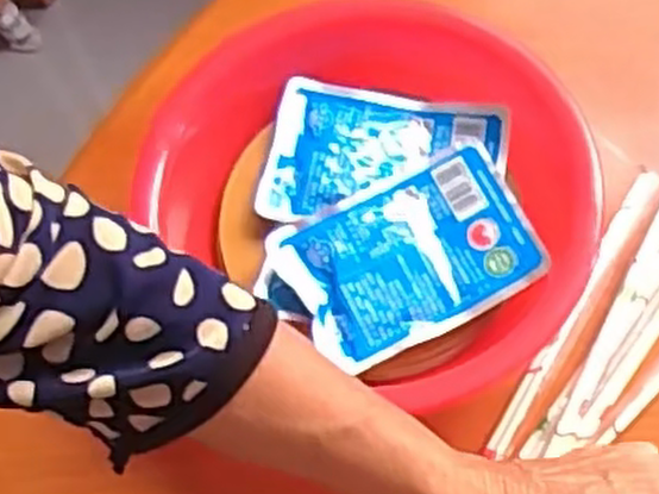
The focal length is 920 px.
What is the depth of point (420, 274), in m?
0.470
